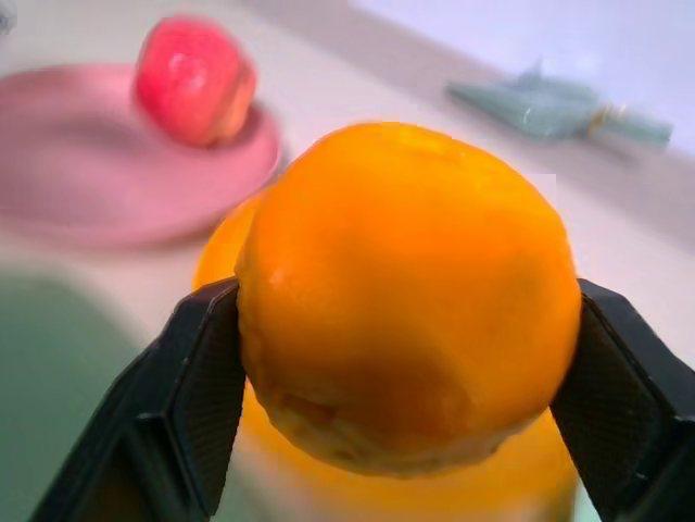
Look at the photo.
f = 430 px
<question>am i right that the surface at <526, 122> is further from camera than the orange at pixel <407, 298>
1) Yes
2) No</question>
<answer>1</answer>
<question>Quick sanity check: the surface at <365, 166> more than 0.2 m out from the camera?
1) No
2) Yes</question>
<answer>1</answer>
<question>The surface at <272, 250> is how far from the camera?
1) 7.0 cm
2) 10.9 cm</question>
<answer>1</answer>
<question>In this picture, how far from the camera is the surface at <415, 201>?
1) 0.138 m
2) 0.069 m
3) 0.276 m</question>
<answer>2</answer>
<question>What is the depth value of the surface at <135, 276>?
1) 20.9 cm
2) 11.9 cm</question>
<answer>1</answer>
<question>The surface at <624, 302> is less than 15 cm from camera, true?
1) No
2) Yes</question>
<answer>2</answer>
